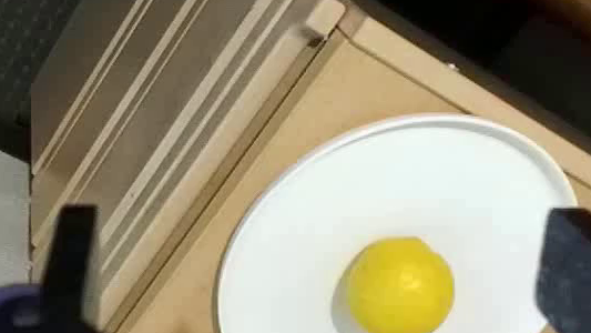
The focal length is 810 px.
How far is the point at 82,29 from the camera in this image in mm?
1073

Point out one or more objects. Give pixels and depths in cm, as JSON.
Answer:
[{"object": "plate", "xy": [405, 181], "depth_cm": 57.0}, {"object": "yellow fruit", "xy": [399, 289], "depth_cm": 58.0}]

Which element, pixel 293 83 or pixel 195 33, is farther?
pixel 195 33

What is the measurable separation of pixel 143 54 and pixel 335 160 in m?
0.318

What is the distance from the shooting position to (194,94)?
62.0 centimetres

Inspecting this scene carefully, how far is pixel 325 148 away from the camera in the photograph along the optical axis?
0.535 m

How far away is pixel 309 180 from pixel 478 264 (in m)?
0.157

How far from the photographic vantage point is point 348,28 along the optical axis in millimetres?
515

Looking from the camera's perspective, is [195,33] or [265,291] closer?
[265,291]

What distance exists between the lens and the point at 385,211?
579 mm

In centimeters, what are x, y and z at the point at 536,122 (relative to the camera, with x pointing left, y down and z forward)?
(-15.7, -3.0, 57.1)

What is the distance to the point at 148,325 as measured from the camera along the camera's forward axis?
57.8 cm

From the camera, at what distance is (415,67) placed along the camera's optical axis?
20.94 inches

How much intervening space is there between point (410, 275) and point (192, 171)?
0.167 m

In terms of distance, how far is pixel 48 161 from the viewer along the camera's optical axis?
91.9cm

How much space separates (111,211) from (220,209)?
153 millimetres

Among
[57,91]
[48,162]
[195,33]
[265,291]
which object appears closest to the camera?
[265,291]

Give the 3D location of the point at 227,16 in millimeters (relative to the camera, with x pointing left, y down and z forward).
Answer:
(54, -119, 641)
